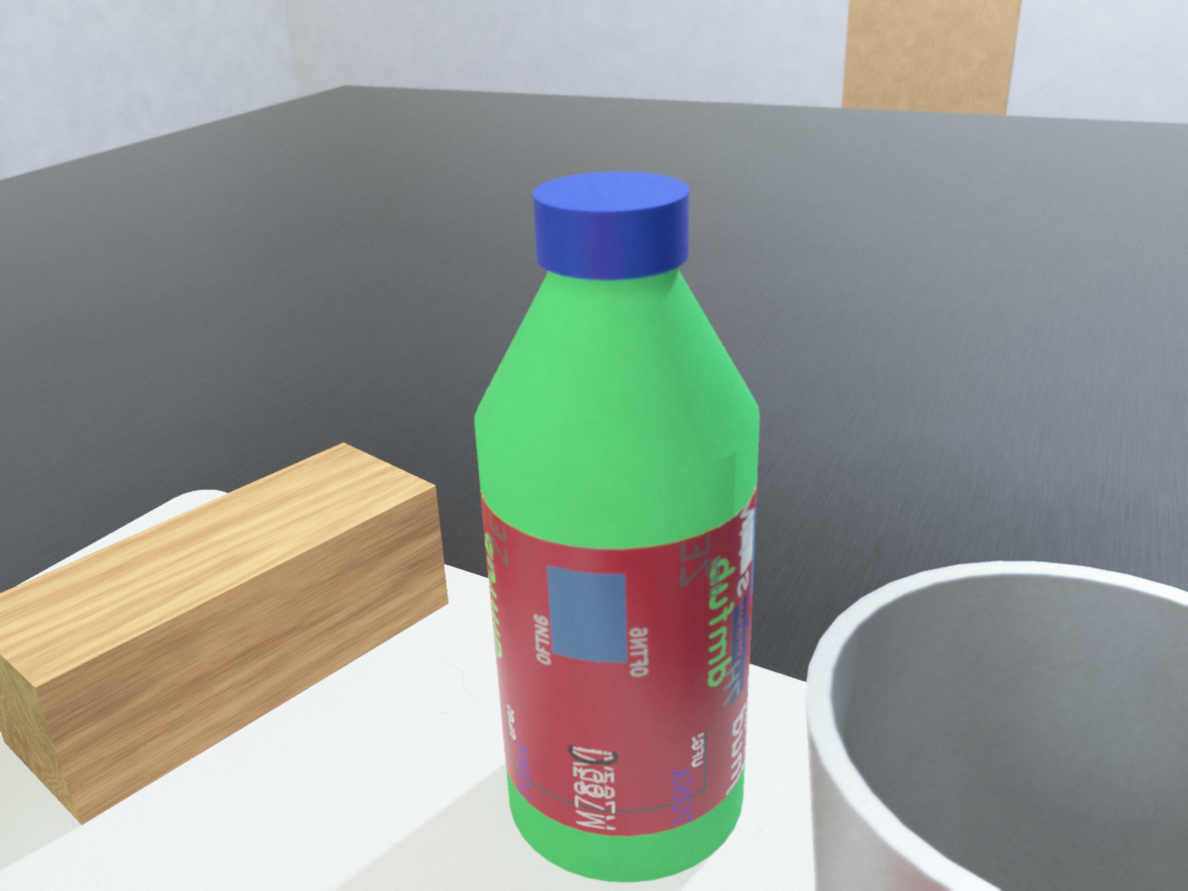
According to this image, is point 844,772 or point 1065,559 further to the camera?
point 1065,559

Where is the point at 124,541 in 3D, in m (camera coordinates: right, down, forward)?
(-0.134, 0.027, 0.312)

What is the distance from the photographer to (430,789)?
28.2 centimetres

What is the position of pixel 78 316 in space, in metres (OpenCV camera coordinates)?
(-0.291, -0.073, 0.615)

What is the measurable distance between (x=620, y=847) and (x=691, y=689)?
4.6cm

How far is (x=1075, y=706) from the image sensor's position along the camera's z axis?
0.170 meters

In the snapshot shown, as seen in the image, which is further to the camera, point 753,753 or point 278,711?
point 278,711

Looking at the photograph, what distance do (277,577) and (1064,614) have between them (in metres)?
0.207

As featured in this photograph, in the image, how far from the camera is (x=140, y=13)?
11.138 feet

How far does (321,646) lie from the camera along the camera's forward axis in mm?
318

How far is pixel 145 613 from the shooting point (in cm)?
28.0

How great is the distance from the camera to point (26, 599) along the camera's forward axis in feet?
0.942

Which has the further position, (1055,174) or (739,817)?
(1055,174)

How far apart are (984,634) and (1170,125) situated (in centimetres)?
97.6

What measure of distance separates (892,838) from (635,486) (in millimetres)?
96

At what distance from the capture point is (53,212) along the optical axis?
0.824 meters

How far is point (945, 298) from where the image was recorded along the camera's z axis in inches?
23.49
